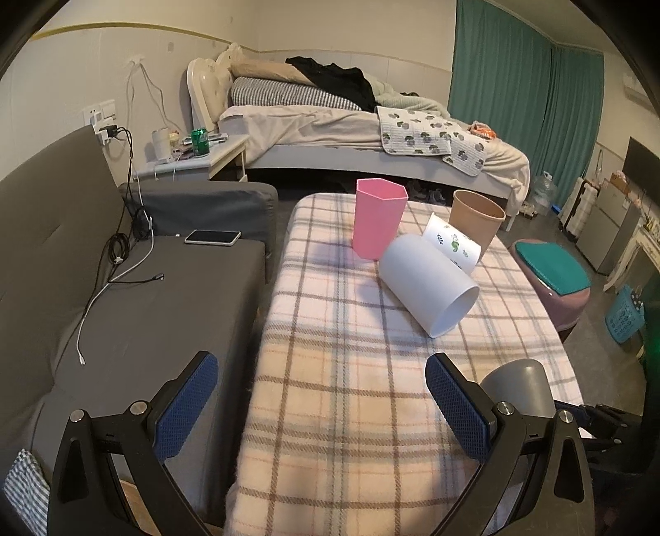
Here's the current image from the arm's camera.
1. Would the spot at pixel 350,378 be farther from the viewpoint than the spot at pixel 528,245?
Nope
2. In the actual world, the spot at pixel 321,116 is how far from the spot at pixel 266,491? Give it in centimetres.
142.5 cm
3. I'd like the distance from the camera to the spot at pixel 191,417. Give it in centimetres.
7.8 cm
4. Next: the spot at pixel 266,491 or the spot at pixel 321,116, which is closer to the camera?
The spot at pixel 266,491
